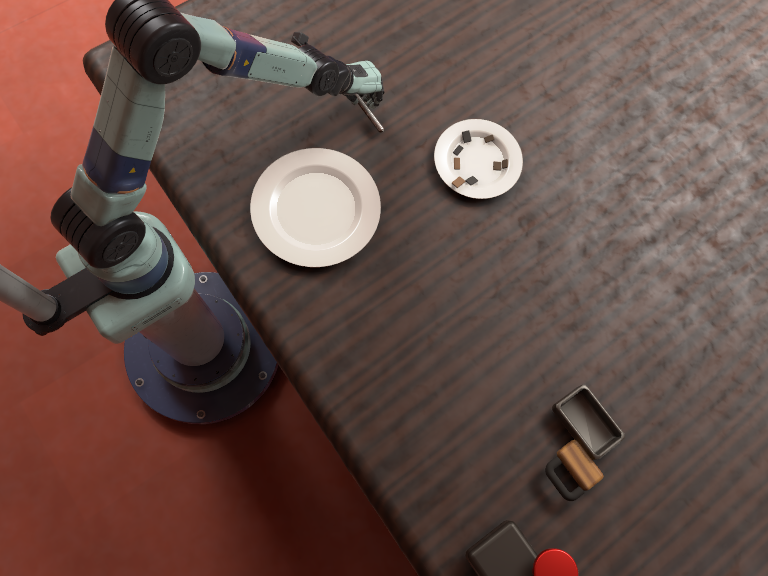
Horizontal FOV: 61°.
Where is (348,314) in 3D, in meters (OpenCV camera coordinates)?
(-0.074, 0.055, 1.367)

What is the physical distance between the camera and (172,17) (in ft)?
2.938

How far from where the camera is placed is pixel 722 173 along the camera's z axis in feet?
4.954

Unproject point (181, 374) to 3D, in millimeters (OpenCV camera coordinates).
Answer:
(-593, 253, 1929)

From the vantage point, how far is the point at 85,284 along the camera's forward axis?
132.0 centimetres

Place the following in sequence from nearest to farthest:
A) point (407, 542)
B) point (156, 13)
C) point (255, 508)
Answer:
1. point (156, 13)
2. point (407, 542)
3. point (255, 508)

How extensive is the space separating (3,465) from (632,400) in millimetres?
1779

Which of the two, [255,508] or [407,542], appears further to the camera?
[255,508]

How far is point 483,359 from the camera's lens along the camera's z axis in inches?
53.25

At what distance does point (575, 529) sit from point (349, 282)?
65.9 centimetres

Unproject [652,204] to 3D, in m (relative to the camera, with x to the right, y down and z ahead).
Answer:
(0.603, -0.187, 1.477)

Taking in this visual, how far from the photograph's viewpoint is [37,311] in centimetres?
123.3

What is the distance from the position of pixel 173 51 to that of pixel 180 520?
1.474m

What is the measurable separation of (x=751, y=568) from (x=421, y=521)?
2.089ft

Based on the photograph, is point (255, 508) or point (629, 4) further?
point (255, 508)

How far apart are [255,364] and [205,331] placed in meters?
0.331

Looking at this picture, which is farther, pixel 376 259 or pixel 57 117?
pixel 57 117

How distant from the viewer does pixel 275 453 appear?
201.0 cm

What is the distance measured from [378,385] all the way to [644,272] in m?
0.628

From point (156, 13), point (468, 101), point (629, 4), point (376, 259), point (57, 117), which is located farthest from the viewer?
point (57, 117)

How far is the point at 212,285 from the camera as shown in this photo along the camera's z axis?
2111 mm

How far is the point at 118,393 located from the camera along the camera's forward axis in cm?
204.1

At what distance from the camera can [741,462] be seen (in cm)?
131.5
